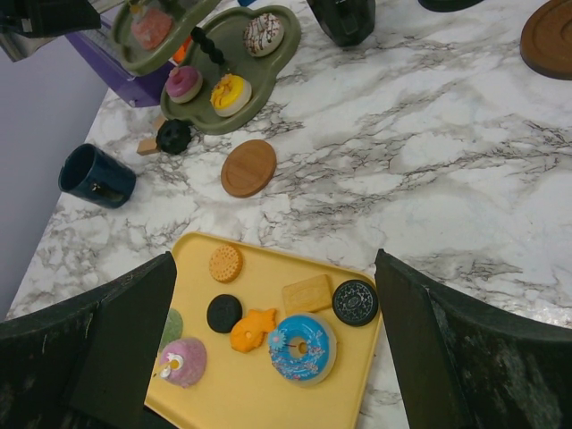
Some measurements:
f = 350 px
Q: Does the left side of the frame lie nearer to the pink sprinkled sweet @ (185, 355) than the right side does?
A: Yes
Q: If I add a logo on one half, which half keeps it off the pink sprinkled sweet, left or right?
A: Right
